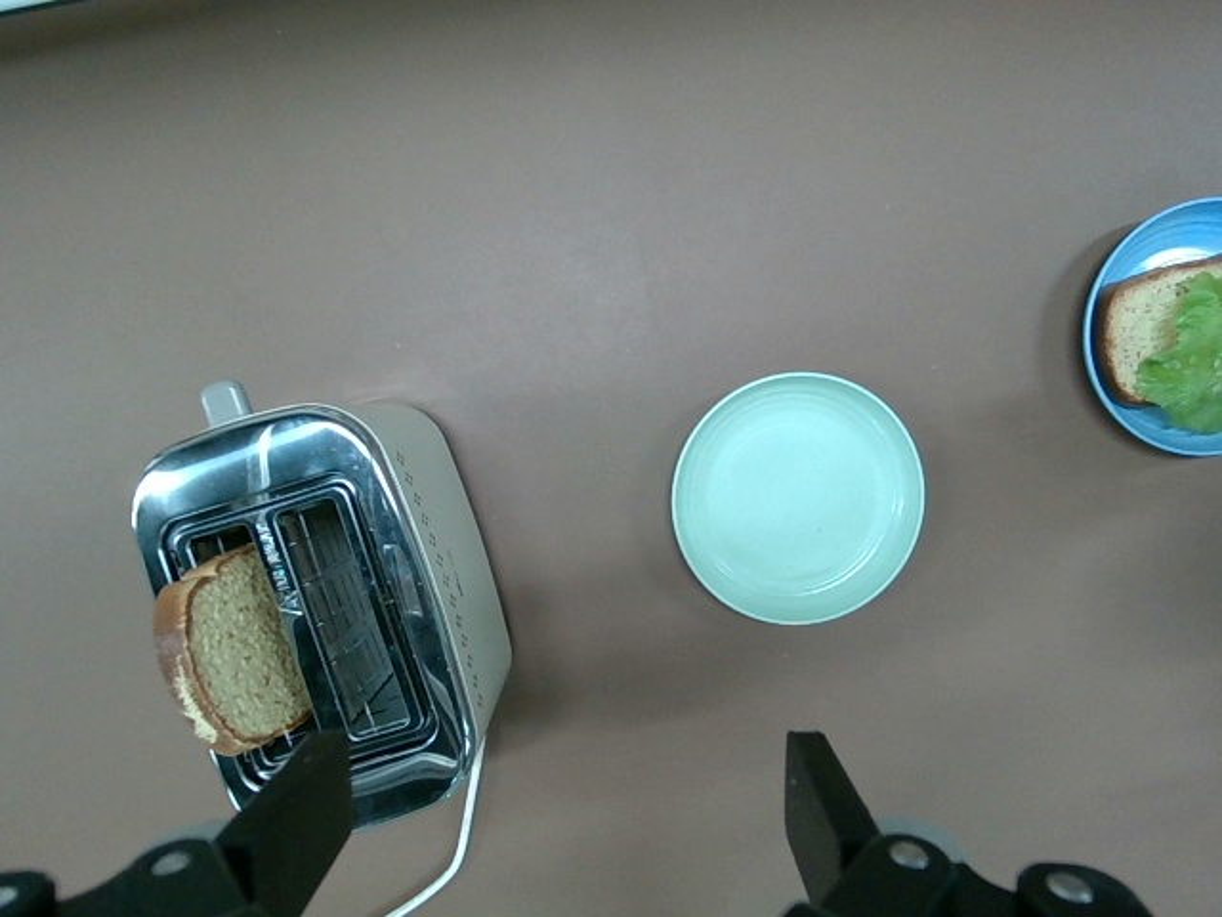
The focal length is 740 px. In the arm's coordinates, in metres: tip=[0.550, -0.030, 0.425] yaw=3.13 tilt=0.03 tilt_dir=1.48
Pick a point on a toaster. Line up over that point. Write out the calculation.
Toaster: at (350, 501)
Spot straight below the gripper: (605, 482)
Error right in the picture ~ -0.138 m
Error up in the picture ~ 0.017 m, after correcting for the viewing angle (in raw pixels, the point is below the landing spot)
Picture right, in the arm's axes = (cos(yaw), sin(yaw)) = (cos(3.13), sin(3.13)) = (-1.000, 0.012)
Picture up, in the arm's axes = (-sin(yaw), cos(yaw)) = (-0.012, -1.000)
Move = error right * picture right + error up * picture up = -0.138 * (-1.000, 0.012) + 0.017 * (-0.012, -1.000) = (0.138, -0.019) m
New position = tip + move = (0.550, -0.030) + (0.138, -0.019) = (0.688, -0.049) m
Length of the move = sqrt(0.138**2 + (-0.019)**2) = 0.139 m
Lined up before moving (within 0.02 m)? 0.139 >= 0.02, so no
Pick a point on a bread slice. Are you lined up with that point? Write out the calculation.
Bread slice: at (226, 660)
Spot straight below the gripper: (605, 482)
Error right in the picture ~ -0.199 m
Error up in the picture ~ -0.063 m
Picture right, in the arm's axes = (cos(yaw), sin(yaw)) = (cos(3.13), sin(3.13)) = (-1.000, 0.012)
Picture up, in the arm's axes = (-sin(yaw), cos(yaw)) = (-0.012, -1.000)
Move = error right * picture right + error up * picture up = -0.199 * (-1.000, 0.012) + (-0.063) * (-0.012, -1.000) = (0.200, 0.061) m
New position = tip + move = (0.550, -0.030) + (0.200, 0.061) = (0.750, 0.031) m
Length of the move = sqrt(0.200**2 + 0.061**2) = 0.209 m
Lined up (within 0.02 m)? 0.209 >= 0.02, so no
